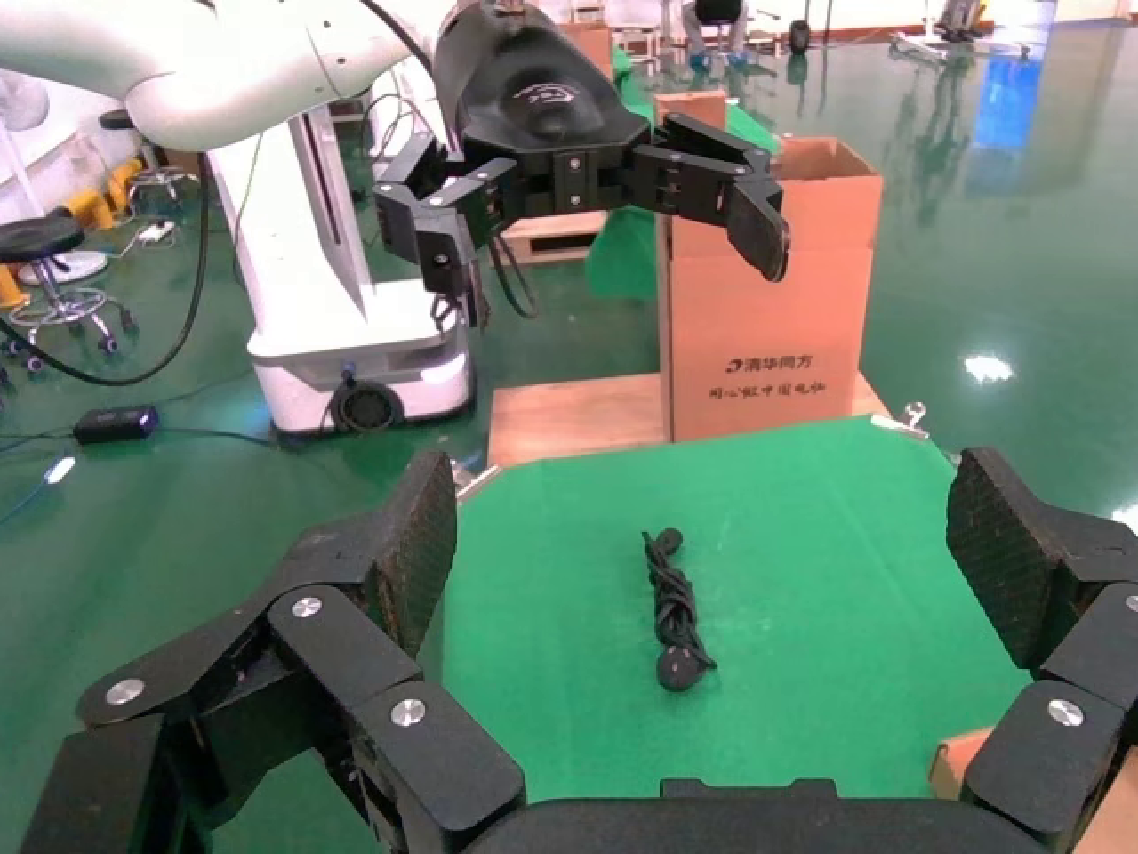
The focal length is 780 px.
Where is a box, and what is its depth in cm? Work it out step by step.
Location: (760, 337)
Edge pixels: (660, 293), (868, 284)
Size in pixels = √((868 − 660)² + (293 − 284)²) = 208 px
Actual size ≈ 34.1 cm
Distance = focal length × actual size / size in pixels = 780 × 34.1 / 208 = 127.9 cm
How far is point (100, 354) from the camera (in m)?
2.23
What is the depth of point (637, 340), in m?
2.21
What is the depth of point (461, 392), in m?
1.96
